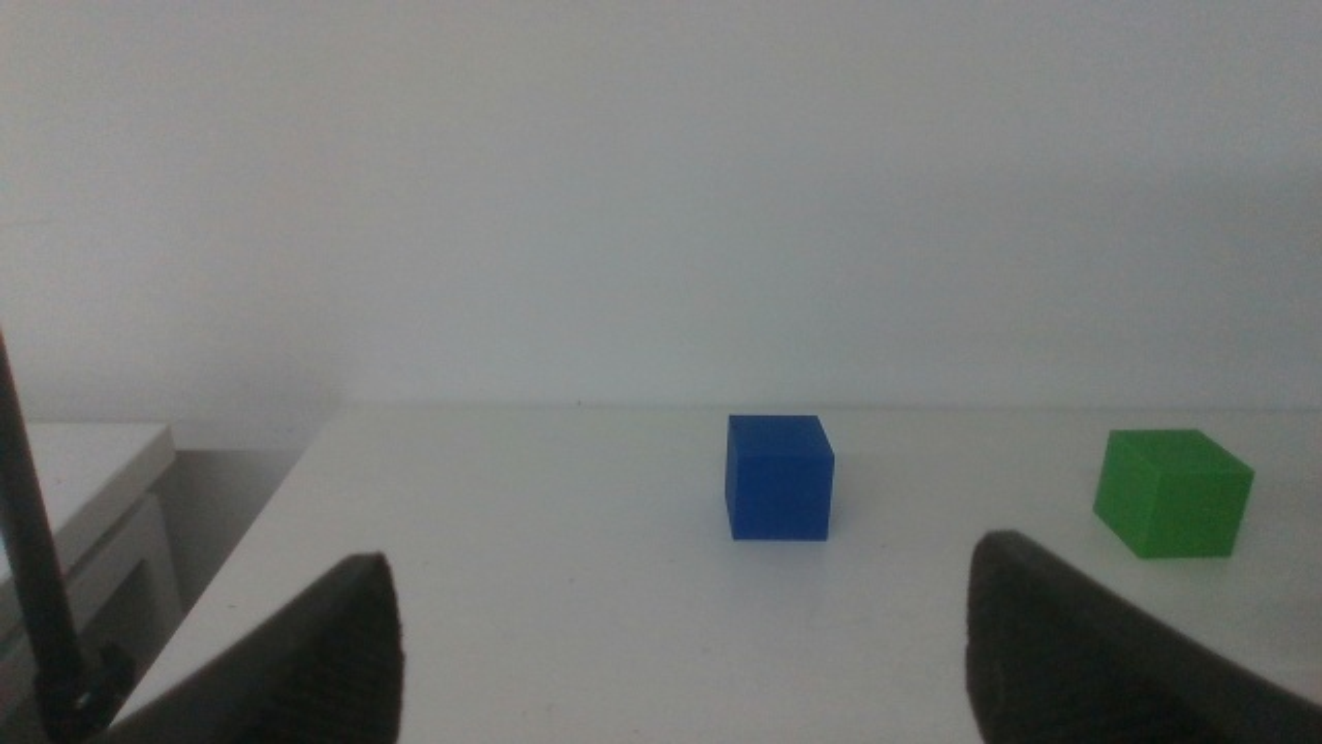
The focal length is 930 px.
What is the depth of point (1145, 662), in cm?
8.3
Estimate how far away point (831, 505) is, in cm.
54.2
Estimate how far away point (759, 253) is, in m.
0.62
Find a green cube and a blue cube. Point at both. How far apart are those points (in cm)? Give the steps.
Green cube: at (1174, 492), depth ≈ 47.1 cm
Blue cube: at (779, 476), depth ≈ 48.4 cm
Difference across the image ≈ 19.6 cm
Depth difference = 48.4 - 47.1 = 1.3 cm
Total distance = √(difference across the image² + depth difference²) = √(19.6² + 1.3²) = 19.6 cm
